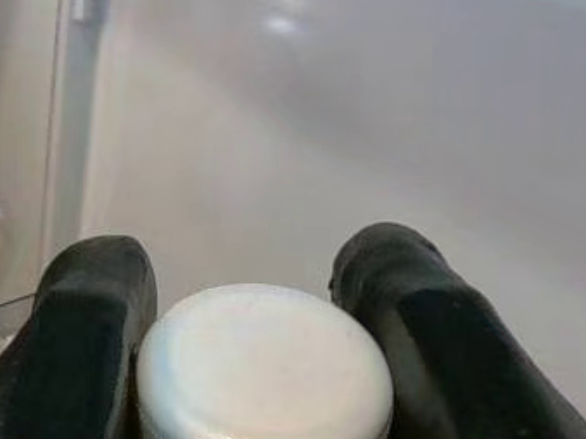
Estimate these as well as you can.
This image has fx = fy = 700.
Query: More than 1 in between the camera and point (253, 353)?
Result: yep
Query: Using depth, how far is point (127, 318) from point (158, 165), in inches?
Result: My estimate is 14.0 in.
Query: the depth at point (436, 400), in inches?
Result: The depth is 2.5 in.
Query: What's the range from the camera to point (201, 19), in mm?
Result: Maybe 366 mm.
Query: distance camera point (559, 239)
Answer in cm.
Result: 24.6 cm.
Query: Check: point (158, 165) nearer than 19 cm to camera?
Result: nope
